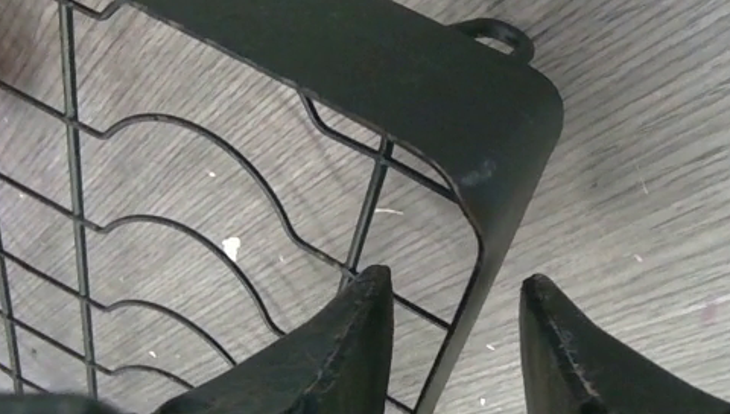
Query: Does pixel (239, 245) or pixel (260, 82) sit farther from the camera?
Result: Pixel (239, 245).
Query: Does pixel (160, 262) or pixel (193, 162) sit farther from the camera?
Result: Pixel (160, 262).
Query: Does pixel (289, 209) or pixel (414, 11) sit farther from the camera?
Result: Pixel (289, 209).
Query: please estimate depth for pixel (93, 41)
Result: 8.3 inches.
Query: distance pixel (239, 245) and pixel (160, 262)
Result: 1.6 inches.
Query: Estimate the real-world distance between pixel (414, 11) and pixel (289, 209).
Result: 3.0 inches.
